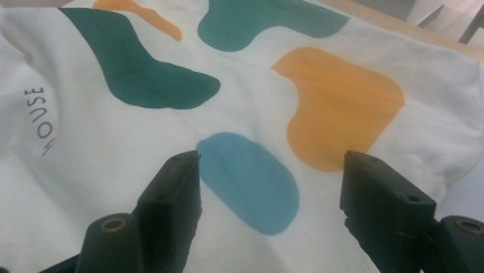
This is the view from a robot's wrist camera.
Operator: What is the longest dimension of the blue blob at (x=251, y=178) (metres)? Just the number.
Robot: 0.070
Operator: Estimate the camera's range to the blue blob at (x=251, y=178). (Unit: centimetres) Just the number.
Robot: 16.5
